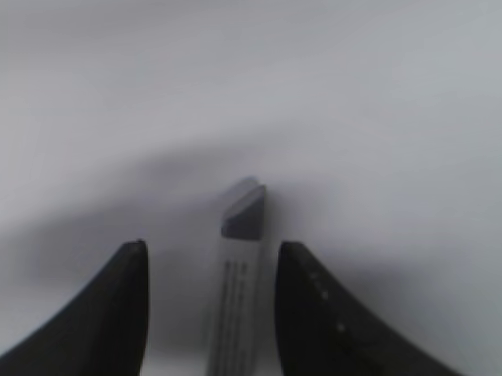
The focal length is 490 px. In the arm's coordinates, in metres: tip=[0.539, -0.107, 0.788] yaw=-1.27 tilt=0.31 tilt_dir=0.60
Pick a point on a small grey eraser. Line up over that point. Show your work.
Small grey eraser: at (239, 304)
Going straight down, the gripper lands at: (209, 274)
Error right in the image ≈ 0.007 m
Error up in the image ≈ -0.007 m
Image right, in the arm's axes = (cos(yaw), sin(yaw)) = (cos(-1.27), sin(-1.27)) = (0.296, -0.955)
Image up, in the arm's axes = (-sin(yaw), cos(yaw)) = (0.955, 0.296)
Move = error right × image right + error up × image up = 0.007 × (0.296, -0.955) + (-0.007) × (0.955, 0.296) = (-0.005, -0.009) m
Goal = tip + move = (0.539, -0.107) + (-0.005, -0.009) = (0.534, -0.116) m
Distance to move = √((-0.005)² + (-0.009)²) = 0.010 m
Lined up before the move (within 0.02 m)? 0.010 < 0.02, so yes
